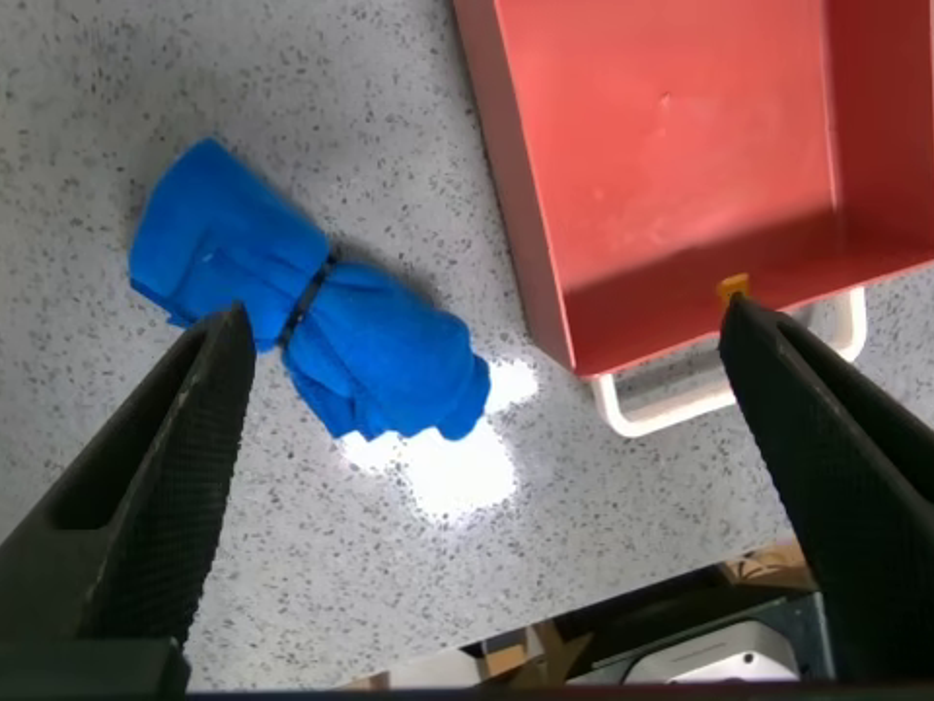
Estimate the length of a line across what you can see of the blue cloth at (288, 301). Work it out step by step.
Real span ≈ 16.8 cm
Edge pixels: (148, 198), (469, 434)
Apparent span = sqrt((469 - 148)^2 + (434 - 198)^2) = 398 px
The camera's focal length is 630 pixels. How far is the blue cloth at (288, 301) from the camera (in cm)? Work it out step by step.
Depth = focal length * real span / apparent span = 630 * 16.8 / 398 = 26.6 cm
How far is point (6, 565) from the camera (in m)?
0.068
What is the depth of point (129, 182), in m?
0.284
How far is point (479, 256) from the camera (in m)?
0.320
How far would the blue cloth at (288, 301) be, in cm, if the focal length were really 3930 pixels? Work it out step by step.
Depth = focal length * real span / apparent span = 3930 * 16.8 / 398 = 165.9 cm
